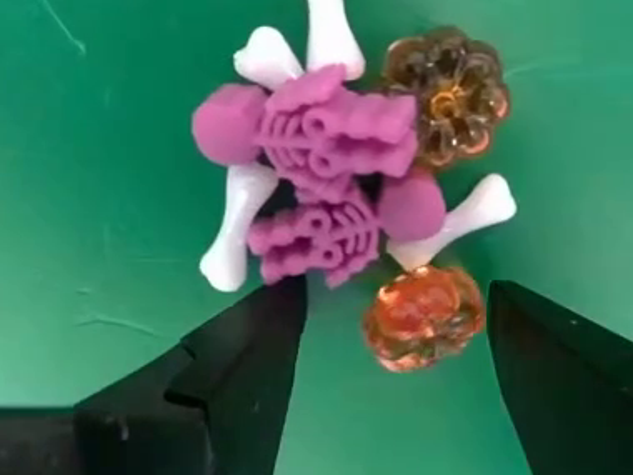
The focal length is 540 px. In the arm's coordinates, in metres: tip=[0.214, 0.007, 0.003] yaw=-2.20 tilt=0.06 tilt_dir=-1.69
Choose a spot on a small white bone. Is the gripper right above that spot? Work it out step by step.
Small white bone: pixel (485, 209)
Going straight down, the gripper lands at: (401, 300)
Offset right in the picture ≈ 0.015 m
Offset up in the picture ≈ 0.021 m
Picture right, in the arm's axes = (cos(yaw), sin(yaw)) = (cos(-2.20), sin(-2.20)) = (-0.589, -0.808)
Picture up, in the arm's axes = (-sin(yaw), cos(yaw)) = (0.808, -0.589)
Move = offset right × picture right + offset up × picture up = 0.015 × (-0.589, -0.808) + 0.021 × (0.808, -0.589) = (0.008, -0.024) m
Goal = tip + move = (0.214, 0.007) + (0.008, -0.024) = (0.222, -0.017) m
Length of the move = √(0.008² + (-0.024)²) = 0.025 m
Lined up (within 0.02 m)? 0.025 ≥ 0.02, so no
